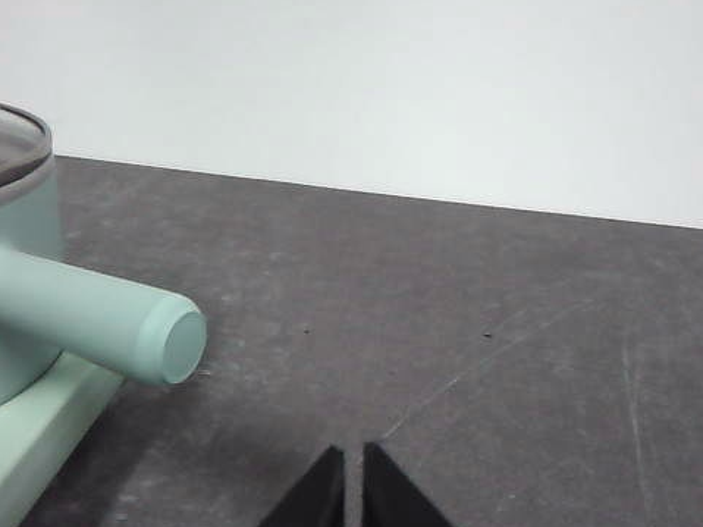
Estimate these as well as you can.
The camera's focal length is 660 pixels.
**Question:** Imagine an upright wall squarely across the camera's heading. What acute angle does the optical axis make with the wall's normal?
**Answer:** 24°

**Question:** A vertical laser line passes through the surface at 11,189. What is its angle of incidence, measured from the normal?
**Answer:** 77°

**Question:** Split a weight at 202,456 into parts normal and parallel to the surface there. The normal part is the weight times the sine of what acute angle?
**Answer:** 90°

